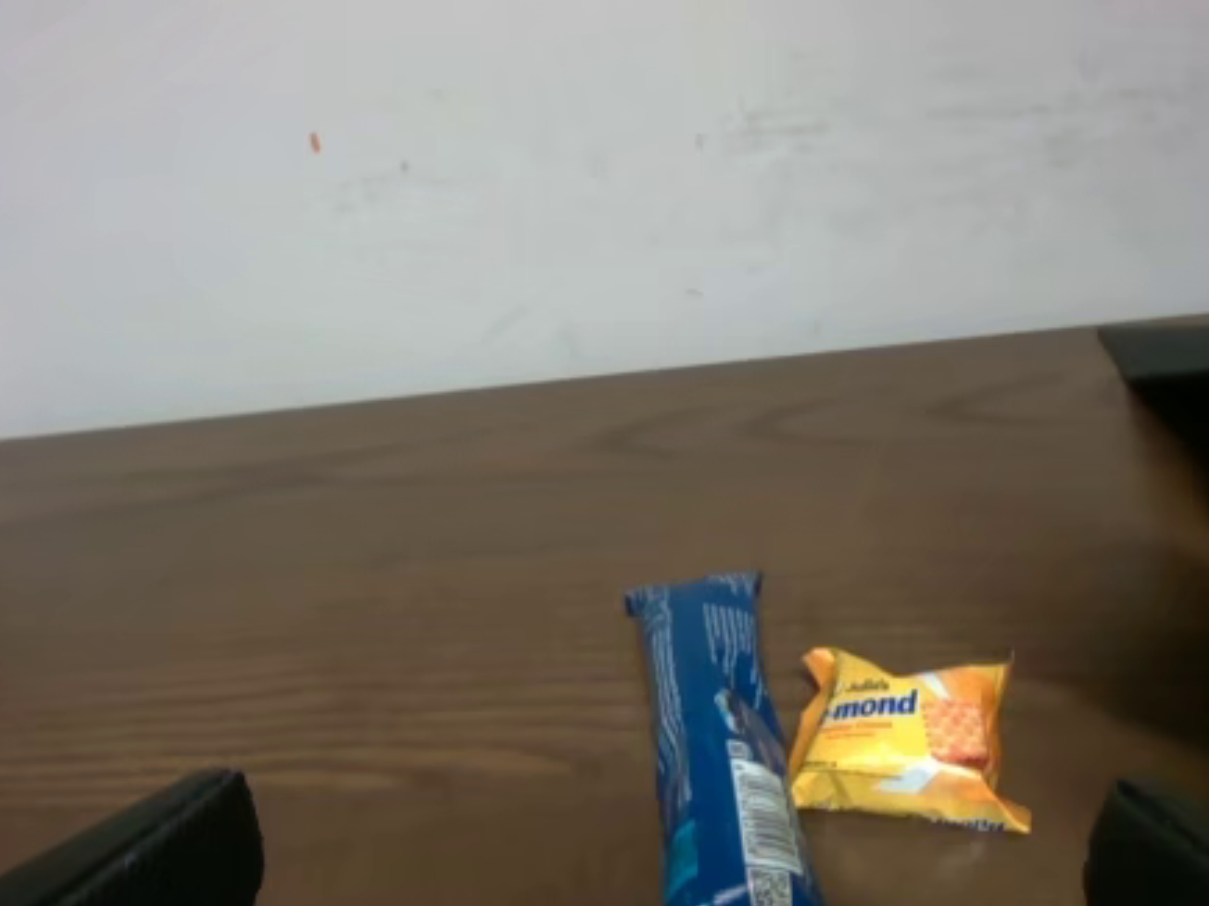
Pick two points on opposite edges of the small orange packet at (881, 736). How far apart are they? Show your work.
Physical span ≈ 6.2 cm
Edges: (798, 730), (1000, 746)
Span in the image = √((1000 - 798)² + (746 - 730)²) = 203 px
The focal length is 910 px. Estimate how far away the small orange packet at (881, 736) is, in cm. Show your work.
Depth = focal length × physical span / span in the image = 910 × 6.2 / 203 = 27.8 cm
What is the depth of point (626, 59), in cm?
51.9
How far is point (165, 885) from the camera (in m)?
0.08
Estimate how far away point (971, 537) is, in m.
0.41
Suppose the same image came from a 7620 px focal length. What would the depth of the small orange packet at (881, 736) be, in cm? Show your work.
Depth = focal length × physical span / span in the image = 7620 × 6.2 / 203 = 232.7 cm
